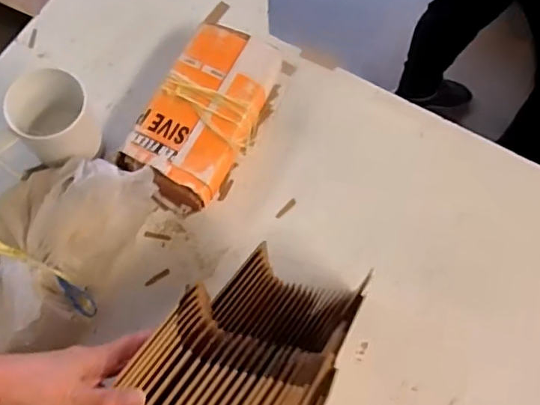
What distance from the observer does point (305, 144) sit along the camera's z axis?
69.8cm

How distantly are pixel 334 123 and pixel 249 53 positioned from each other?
0.145 m

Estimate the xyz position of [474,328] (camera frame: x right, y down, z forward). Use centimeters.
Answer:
(23.4, 14.4, 63.2)

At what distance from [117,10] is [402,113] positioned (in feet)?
1.398

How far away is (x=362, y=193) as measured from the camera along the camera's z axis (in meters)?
0.670

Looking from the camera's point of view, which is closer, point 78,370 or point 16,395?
point 16,395

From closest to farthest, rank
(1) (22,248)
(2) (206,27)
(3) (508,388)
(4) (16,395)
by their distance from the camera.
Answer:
(4) (16,395)
(1) (22,248)
(3) (508,388)
(2) (206,27)

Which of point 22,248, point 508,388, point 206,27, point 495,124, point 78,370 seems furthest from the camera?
point 495,124

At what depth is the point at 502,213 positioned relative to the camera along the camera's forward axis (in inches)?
26.24

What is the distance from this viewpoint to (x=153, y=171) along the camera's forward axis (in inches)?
24.12

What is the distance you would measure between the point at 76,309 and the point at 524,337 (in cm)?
50.3

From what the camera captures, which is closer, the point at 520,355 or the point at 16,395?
the point at 16,395

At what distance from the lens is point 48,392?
377mm

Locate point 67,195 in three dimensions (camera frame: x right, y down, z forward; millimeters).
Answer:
(-210, -8, 539)

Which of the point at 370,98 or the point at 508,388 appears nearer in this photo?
the point at 508,388

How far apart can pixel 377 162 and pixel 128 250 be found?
32.7cm

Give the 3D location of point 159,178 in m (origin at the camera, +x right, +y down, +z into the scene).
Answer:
(-0.130, -0.028, 0.614)

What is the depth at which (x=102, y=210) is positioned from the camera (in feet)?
1.853

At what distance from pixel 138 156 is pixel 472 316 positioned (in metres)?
0.433

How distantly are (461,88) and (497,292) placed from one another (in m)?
1.060

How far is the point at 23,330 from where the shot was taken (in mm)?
474

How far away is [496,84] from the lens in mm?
1532

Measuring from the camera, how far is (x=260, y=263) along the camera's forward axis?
0.537m
